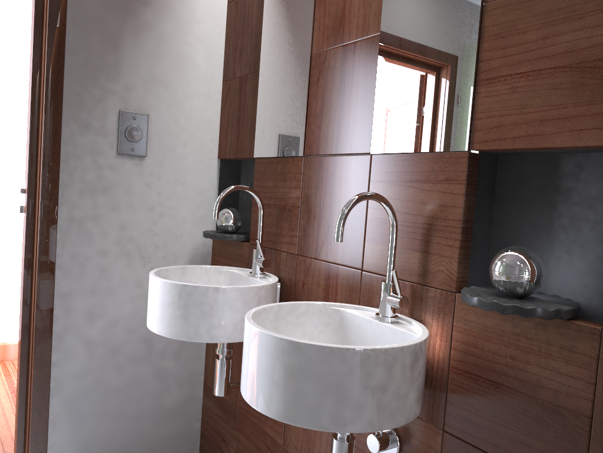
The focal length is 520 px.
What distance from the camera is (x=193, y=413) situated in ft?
7.31

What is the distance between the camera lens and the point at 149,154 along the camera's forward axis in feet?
6.63

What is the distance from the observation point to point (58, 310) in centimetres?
188

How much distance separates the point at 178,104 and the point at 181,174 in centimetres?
28

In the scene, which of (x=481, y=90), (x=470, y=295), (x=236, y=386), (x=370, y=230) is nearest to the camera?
(x=470, y=295)

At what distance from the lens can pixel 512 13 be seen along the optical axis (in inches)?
42.5

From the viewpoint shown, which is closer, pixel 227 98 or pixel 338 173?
pixel 338 173

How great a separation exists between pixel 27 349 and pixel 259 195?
103 cm

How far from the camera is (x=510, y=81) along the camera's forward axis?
1.08 m

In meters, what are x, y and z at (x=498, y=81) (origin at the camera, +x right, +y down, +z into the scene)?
(0.42, -0.31, 1.10)

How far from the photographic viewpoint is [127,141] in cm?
196

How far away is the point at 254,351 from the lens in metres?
1.09

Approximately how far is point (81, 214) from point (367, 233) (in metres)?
1.09

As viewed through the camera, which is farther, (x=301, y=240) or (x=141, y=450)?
(x=141, y=450)

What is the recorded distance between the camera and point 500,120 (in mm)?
1095

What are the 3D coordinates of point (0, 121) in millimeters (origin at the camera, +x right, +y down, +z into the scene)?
(-1779, -619, 3090)

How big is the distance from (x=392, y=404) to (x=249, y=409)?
39.9 inches

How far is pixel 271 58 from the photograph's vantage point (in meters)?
1.84

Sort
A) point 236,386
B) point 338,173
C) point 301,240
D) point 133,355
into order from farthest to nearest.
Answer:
point 133,355
point 236,386
point 301,240
point 338,173

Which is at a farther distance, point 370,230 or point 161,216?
point 161,216

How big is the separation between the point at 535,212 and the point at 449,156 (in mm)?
224

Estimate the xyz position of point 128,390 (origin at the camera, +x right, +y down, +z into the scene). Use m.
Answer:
(-0.68, 0.65, 2.06)

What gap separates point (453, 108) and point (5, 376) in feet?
9.56
